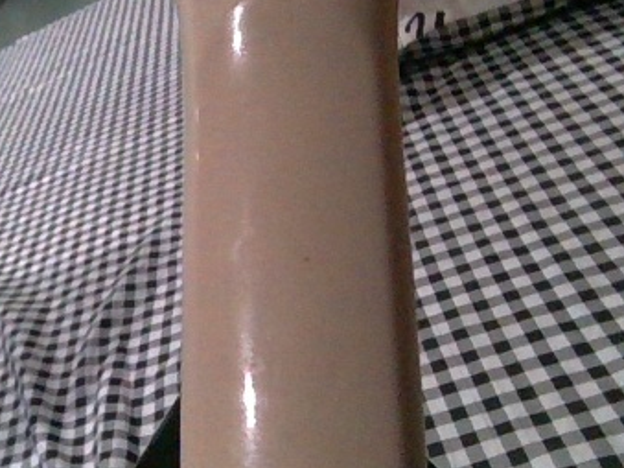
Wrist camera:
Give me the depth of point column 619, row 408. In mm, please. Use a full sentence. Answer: From the lens, point column 619, row 408 is about 448 millimetres away.
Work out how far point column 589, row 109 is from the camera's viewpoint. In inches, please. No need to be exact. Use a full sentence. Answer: Point column 589, row 109 lies at roughly 26 inches from the camera.
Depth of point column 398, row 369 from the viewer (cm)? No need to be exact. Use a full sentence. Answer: The z-distance from the camera to point column 398, row 369 is 7 centimetres.
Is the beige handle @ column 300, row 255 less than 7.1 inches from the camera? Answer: yes
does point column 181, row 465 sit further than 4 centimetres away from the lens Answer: yes
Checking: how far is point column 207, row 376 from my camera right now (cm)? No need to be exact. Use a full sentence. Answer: Relative to the camera, point column 207, row 376 sits at a depth of 7 centimetres.
